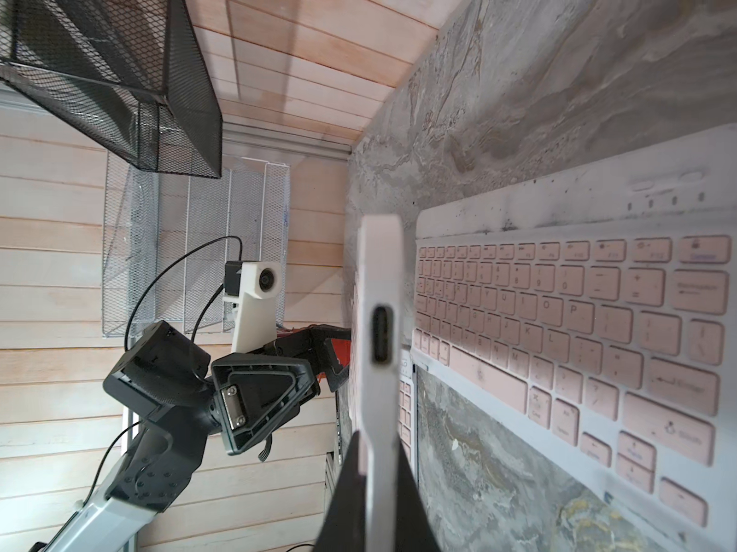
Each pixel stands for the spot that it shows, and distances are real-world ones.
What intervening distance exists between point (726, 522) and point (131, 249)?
75.3 centimetres

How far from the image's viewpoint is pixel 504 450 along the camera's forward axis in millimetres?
218

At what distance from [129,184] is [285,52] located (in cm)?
36.1

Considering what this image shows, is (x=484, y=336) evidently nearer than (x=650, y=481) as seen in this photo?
No

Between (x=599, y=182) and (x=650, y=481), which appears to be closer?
(x=650, y=481)

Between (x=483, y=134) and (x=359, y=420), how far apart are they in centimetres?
24.7

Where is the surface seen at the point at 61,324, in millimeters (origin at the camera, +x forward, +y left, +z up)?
(636, 607, -89)

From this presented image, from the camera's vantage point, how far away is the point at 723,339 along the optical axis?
0.353 feet

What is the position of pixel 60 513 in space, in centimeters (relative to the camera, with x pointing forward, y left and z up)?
(65.7, 62.7, -45.3)

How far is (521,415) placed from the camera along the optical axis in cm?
19.6

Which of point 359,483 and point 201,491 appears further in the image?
point 201,491

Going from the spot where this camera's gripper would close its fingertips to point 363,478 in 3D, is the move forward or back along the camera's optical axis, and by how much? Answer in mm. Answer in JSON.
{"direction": "back", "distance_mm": 31}

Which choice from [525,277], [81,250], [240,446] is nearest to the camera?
[525,277]

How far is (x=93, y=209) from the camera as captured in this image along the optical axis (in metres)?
0.63

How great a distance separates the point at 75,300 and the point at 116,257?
178 mm

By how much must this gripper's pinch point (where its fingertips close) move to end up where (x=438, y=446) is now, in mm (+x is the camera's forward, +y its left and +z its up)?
(208, -65, -107)

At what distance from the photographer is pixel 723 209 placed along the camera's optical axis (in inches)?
4.23

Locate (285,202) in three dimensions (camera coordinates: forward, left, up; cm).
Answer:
(64.7, 17.1, 14.4)

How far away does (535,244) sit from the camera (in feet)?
0.62

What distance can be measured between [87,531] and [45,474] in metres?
0.52

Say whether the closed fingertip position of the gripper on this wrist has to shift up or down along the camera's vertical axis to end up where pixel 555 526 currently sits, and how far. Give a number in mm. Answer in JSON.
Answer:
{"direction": "down", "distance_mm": 86}

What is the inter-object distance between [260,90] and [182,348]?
0.43 metres

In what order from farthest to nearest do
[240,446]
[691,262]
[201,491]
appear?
1. [201,491]
2. [240,446]
3. [691,262]

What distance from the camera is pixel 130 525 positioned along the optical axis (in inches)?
12.63

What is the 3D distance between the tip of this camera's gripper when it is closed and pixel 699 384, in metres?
0.12

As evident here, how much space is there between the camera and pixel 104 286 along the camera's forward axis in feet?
1.83

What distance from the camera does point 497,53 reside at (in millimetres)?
232
